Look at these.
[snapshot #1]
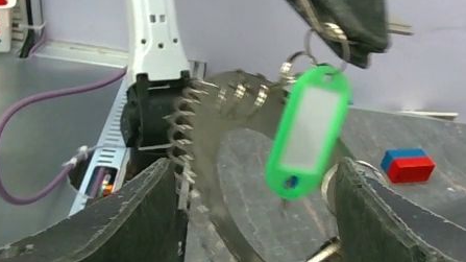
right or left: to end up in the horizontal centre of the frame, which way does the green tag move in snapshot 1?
Left.
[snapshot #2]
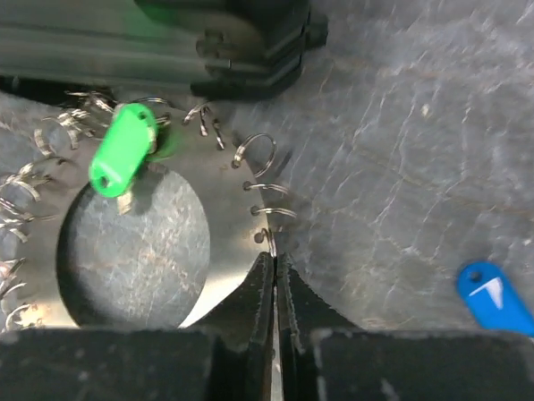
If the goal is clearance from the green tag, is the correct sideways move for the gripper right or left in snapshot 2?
Right.
